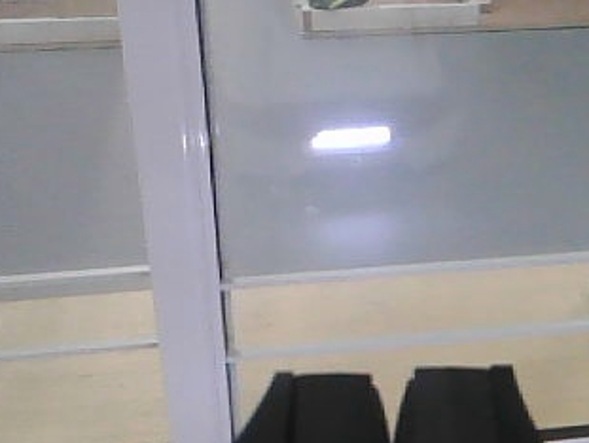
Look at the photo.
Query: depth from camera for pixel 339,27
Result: 98.8 cm
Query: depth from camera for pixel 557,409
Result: 127.4 cm
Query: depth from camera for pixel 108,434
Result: 122.7 cm
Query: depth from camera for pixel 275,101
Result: 102.3 cm
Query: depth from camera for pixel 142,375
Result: 117.9 cm
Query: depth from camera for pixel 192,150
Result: 102.0 cm
